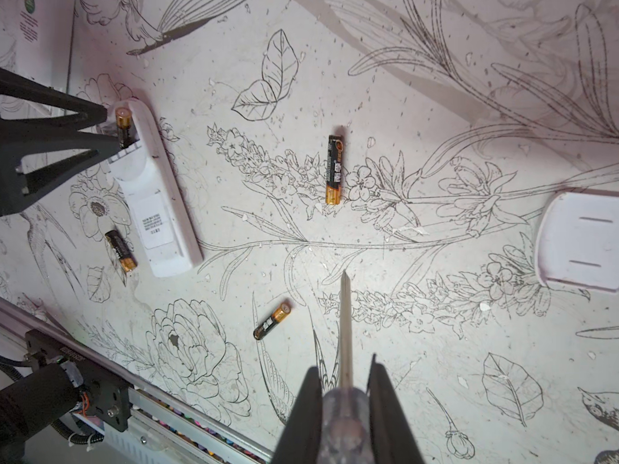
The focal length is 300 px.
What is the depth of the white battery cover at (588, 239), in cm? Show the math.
Physical size ≈ 5.1 cm
Edges: (585, 287), (593, 190)
Size in pixels = √((593 − 585)² + (287 − 190)²) = 97 px
Distance from the camera = focal length × physical size ÷ size in pixels = 300 × 5.1 ÷ 97 = 15.8 cm
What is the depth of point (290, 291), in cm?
24.6
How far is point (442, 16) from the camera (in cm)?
16.6
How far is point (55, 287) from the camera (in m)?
0.390
